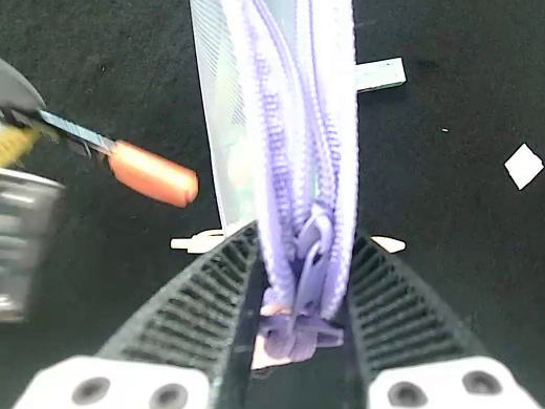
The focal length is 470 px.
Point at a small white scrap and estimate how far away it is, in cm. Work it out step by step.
Position in the image: (525, 165)
Edges: (511, 177), (534, 154)
Size in pixels = sqrt((534 - 511)**2 + (177 - 154)**2) = 33 px
Actual size ~ 2.2 cm
Distance = focal length * actual size / size in pixels = 470 * 2.2 / 33 = 31.3 cm
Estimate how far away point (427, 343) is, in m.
0.087
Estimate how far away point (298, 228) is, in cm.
11.0
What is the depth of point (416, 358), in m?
0.084
